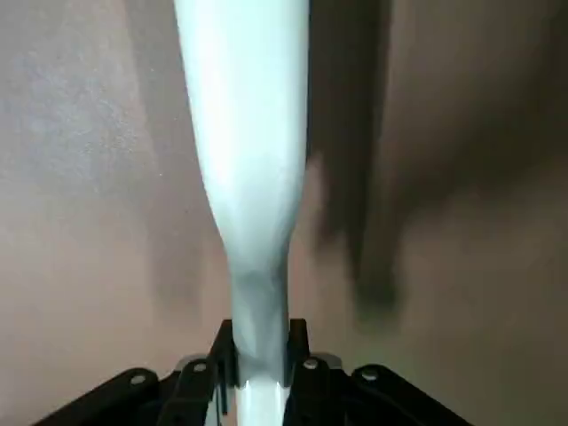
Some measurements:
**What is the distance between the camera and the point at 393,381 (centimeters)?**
I'd estimate 9.8 cm.

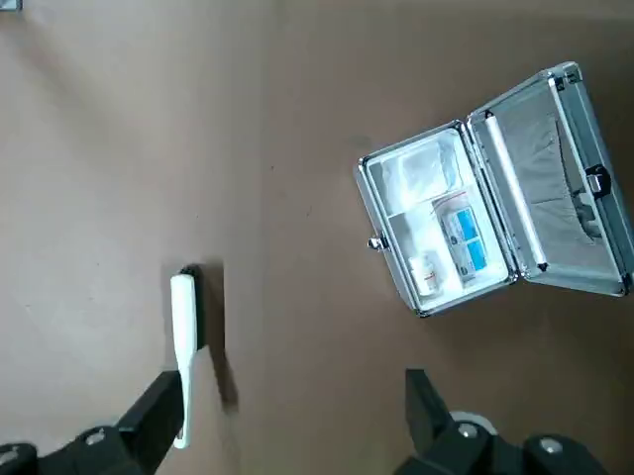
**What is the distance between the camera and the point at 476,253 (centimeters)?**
I'd estimate 57.7 cm.

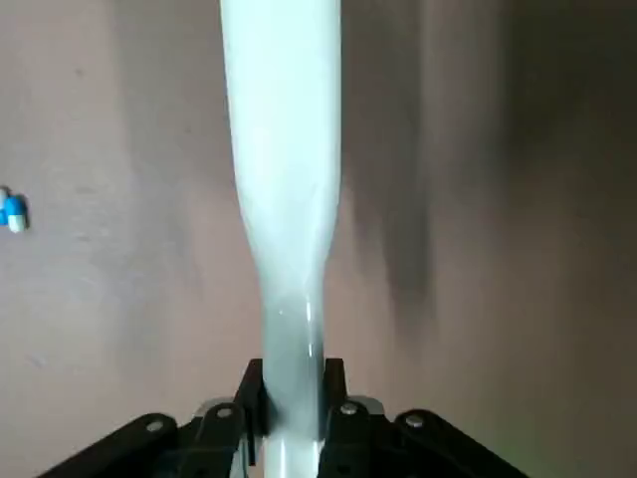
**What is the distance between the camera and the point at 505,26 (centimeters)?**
I'd estimate 21.1 cm.

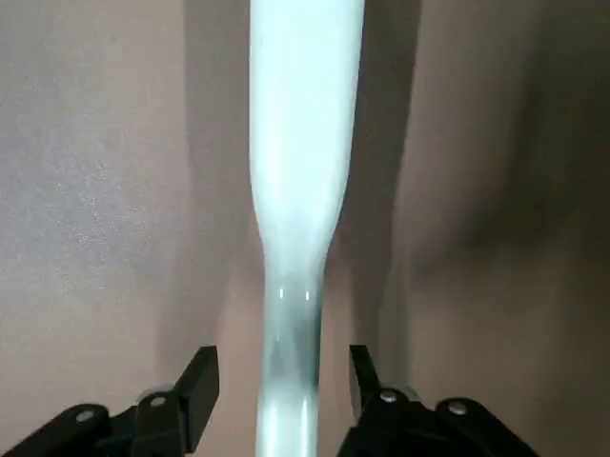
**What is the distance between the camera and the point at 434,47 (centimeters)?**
I'd estimate 17.7 cm.

